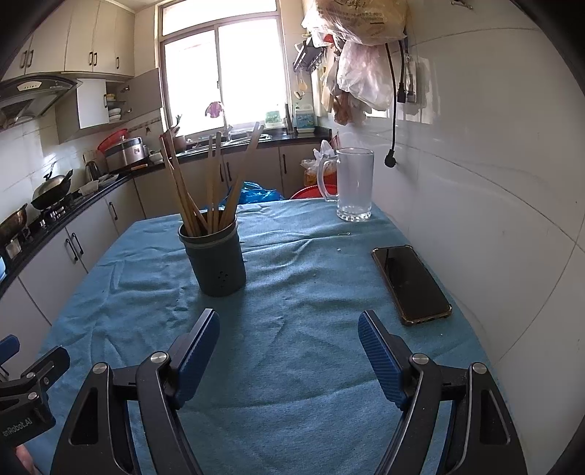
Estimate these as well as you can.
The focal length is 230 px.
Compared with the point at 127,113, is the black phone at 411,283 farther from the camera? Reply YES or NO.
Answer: NO
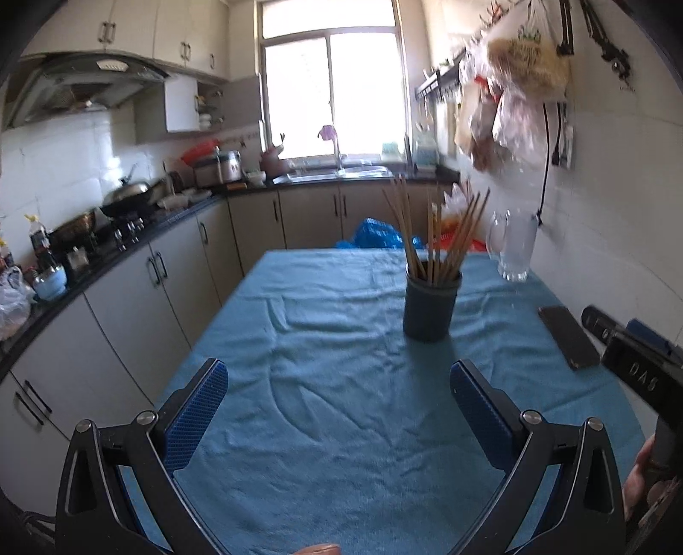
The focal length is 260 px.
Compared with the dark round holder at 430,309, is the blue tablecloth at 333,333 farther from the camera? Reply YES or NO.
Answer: YES
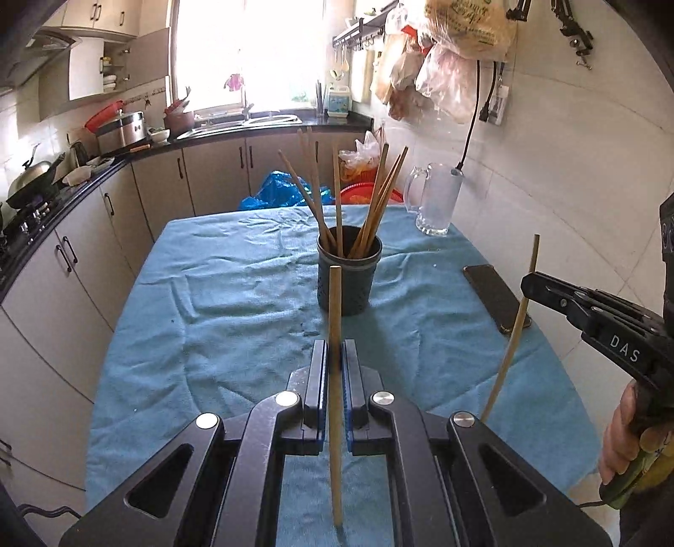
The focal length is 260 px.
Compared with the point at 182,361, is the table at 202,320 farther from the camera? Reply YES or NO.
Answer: YES
